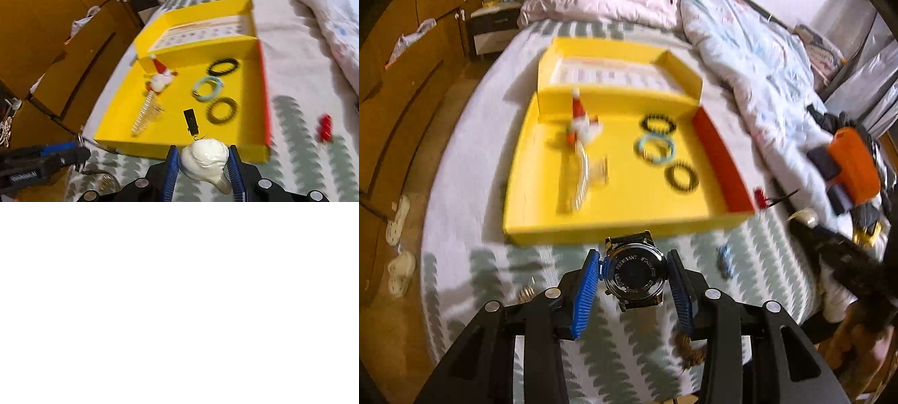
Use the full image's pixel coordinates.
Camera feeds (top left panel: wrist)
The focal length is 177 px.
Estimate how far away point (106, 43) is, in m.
1.116
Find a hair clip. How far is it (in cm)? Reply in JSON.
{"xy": [145, 113], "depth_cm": 34.2}
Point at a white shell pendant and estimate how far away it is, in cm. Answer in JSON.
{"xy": [205, 162], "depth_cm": 10.5}
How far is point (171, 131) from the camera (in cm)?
33.2
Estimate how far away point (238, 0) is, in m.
0.520
